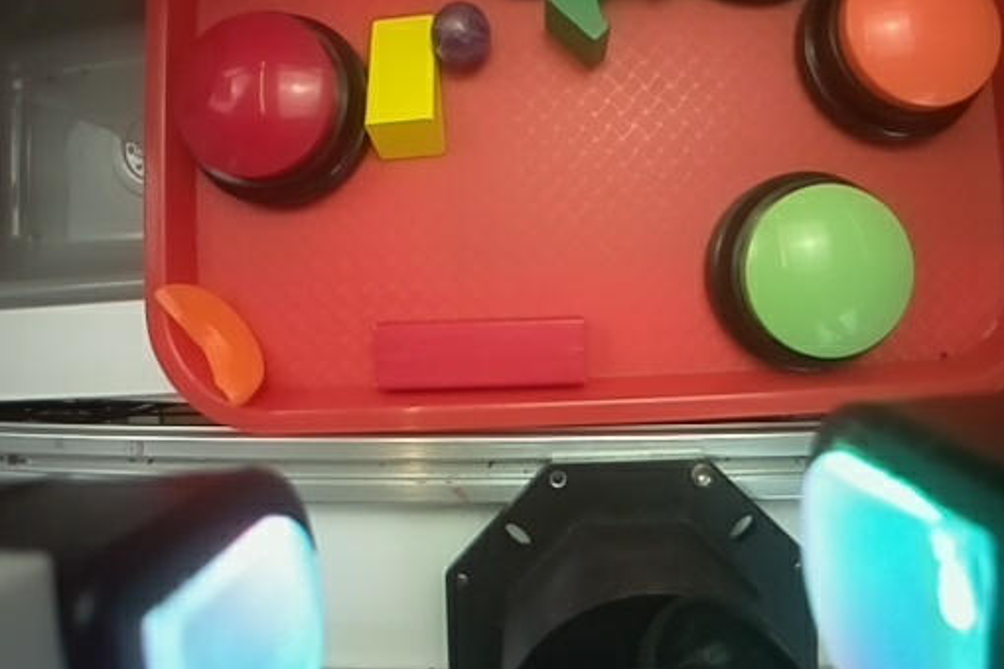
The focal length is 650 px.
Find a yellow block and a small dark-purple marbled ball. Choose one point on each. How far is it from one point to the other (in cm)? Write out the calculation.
Yellow block: at (405, 85), depth ≈ 27.6 cm
Small dark-purple marbled ball: at (460, 34), depth ≈ 27.5 cm
Gap in the image plane ≈ 3.2 cm
Depth gap = 27.6 - 27.5 = 0.1 cm
Total distance = √(gap in the image plane² + depth gap²) = √(3.2² + 0.1²) = 3.2 cm
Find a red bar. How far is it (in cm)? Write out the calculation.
Location: (480, 354)
Opposite edges: (373, 357), (584, 352)
Span in pixels = √((584 - 373)² + (357 - 352)²) = 211 px
Real span ≈ 9.1 cm
Distance from the camera = focal length × real span / span in pixels = 650 × 9.1 / 211 = 28.0 cm
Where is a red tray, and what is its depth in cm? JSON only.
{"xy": [620, 168], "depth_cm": 29.5}
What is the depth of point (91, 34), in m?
0.294
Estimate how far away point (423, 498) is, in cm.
28.3
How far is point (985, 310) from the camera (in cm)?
29.7
